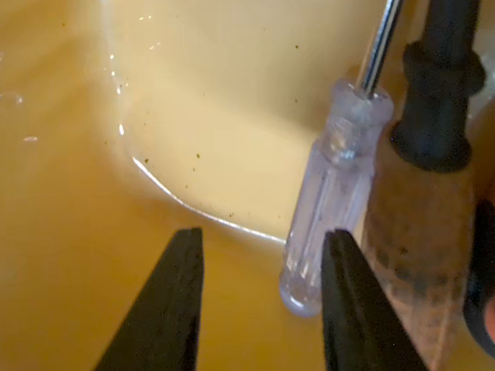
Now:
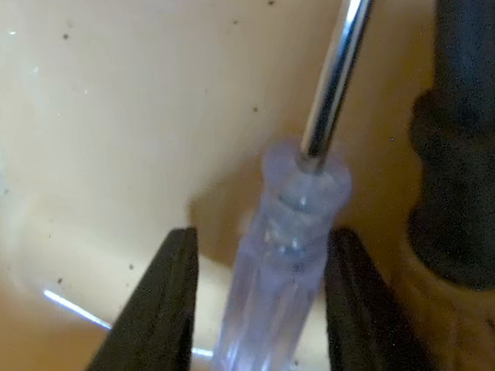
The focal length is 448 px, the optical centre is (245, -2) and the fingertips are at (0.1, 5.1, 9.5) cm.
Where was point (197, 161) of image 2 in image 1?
[253, 79]
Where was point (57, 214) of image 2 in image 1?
[153, 107]
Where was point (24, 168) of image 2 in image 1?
[136, 69]
